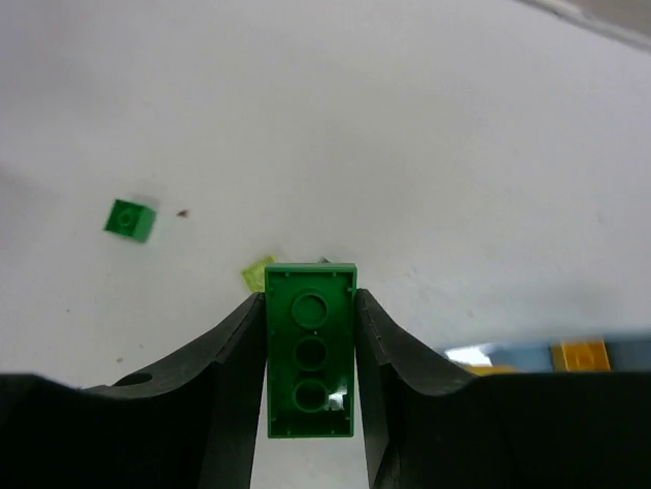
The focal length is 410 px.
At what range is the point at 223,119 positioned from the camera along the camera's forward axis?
0.40 metres

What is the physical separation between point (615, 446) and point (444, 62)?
419 mm

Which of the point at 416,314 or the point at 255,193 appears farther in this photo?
the point at 255,193

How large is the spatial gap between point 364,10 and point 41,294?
0.42 m

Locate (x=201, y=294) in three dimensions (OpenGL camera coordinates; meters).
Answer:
(-0.111, -0.045, -0.363)

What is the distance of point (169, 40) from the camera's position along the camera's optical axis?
42.7 cm

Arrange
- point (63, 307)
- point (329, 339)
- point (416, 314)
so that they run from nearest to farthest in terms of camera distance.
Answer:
point (329, 339) < point (416, 314) < point (63, 307)

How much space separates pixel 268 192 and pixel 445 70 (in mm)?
206

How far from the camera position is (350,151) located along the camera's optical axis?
14.93 inches

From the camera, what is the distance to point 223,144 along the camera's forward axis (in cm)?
39.3

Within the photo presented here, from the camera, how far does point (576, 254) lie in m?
0.34

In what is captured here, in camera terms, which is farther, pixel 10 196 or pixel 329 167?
pixel 10 196

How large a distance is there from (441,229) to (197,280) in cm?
22.1

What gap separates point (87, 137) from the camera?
1.346 feet

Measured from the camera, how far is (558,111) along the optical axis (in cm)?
36.9

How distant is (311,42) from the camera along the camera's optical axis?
41.0 centimetres

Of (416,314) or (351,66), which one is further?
(351,66)

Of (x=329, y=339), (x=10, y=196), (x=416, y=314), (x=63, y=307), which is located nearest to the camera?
(x=329, y=339)

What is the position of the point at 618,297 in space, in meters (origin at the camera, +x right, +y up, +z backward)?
(0.240, -0.043, -0.329)

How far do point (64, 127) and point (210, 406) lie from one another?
44.7cm

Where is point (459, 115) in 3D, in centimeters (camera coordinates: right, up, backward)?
(12.5, 12.0, -37.7)

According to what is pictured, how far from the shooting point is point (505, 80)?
38.1cm

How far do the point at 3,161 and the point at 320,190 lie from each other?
1.083 feet
